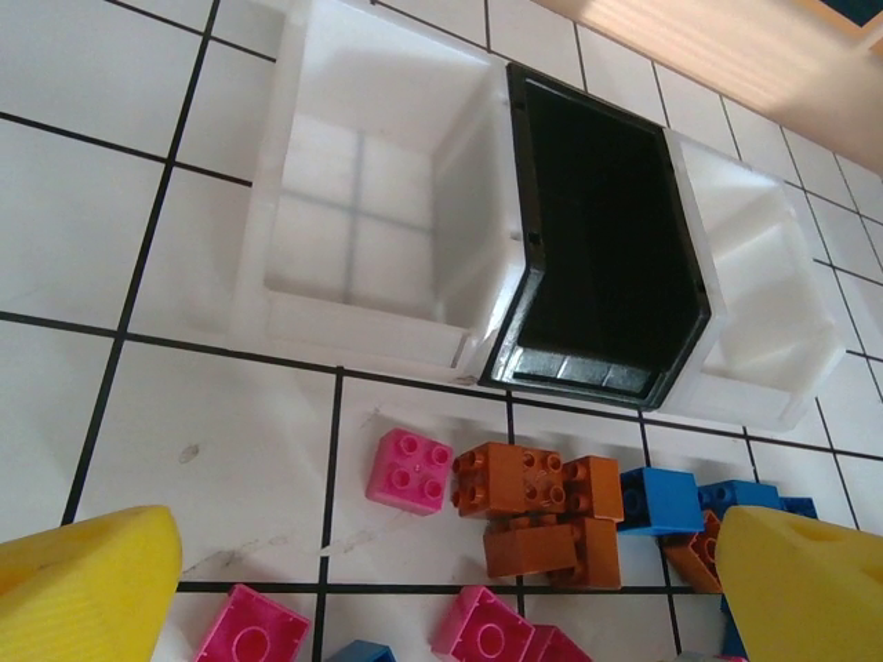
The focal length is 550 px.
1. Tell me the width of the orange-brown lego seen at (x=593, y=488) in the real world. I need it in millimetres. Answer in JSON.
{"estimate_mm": 27}
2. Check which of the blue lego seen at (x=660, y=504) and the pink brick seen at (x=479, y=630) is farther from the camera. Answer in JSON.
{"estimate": "blue lego"}
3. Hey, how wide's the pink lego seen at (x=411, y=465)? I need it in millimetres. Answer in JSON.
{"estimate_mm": 36}
